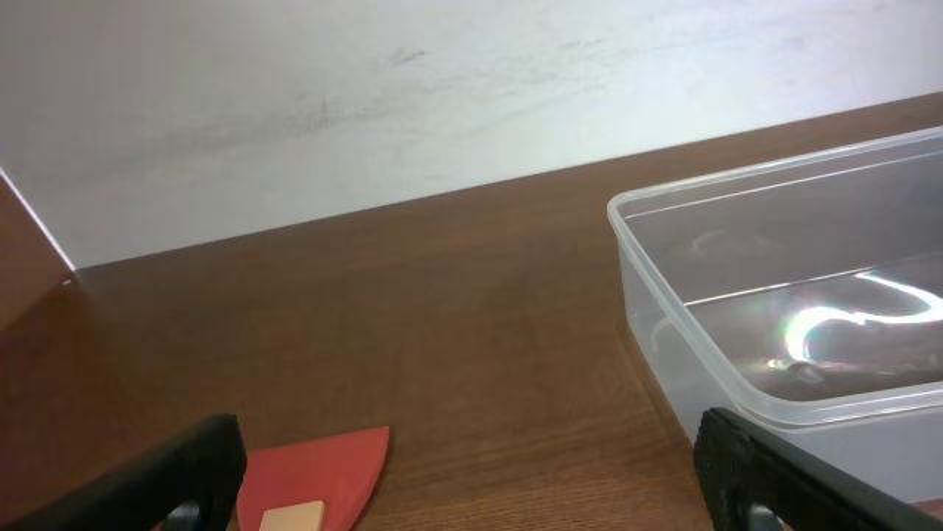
(1) Up or down, in the image from the gripper's camera, to point the fingers at the orange scraper?
A) down B) up
Solution: A
(2) How far left/right must the TCP travel to sit in line with the orange scraper?
A) 9.6 cm to the left B) 9.6 cm to the right
Solution: A
(3) What is the depth gap between the gripper fingertips and the orange scraper, along the approach direction only?
A) 12.6 cm B) 8.4 cm
Solution: A
(4) Can you tell me the distance from the gripper's fingers to the container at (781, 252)?
A) 32.9 cm B) 18.1 cm
Solution: A
